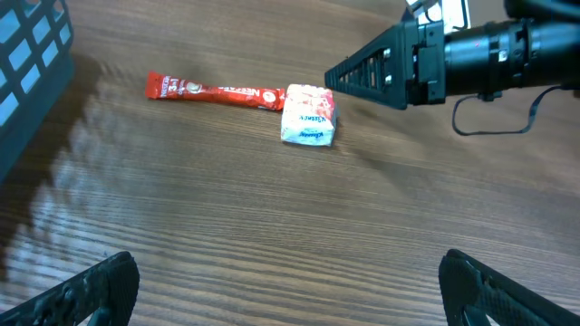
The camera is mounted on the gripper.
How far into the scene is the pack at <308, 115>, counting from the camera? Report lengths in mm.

302

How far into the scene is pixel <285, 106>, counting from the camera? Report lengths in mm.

311

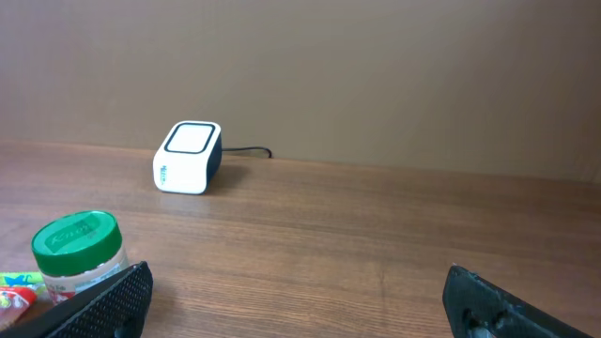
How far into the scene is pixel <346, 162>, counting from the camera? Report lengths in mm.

634

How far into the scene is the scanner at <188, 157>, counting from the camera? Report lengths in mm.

485

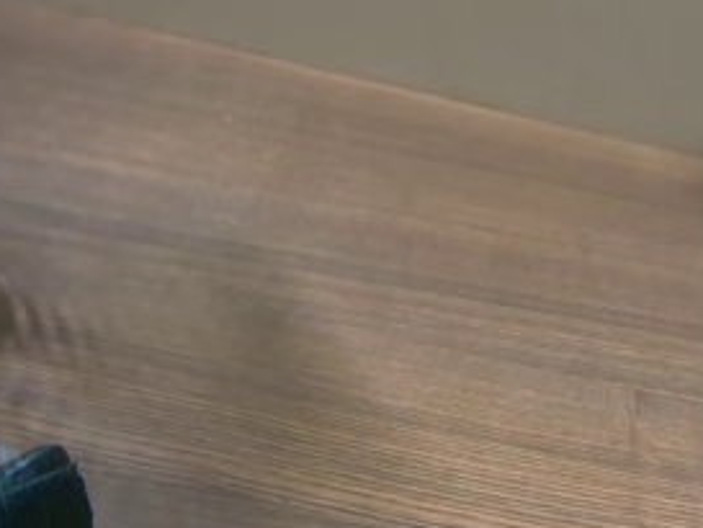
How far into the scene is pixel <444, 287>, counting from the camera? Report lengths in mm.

421

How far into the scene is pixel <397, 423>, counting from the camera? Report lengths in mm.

343

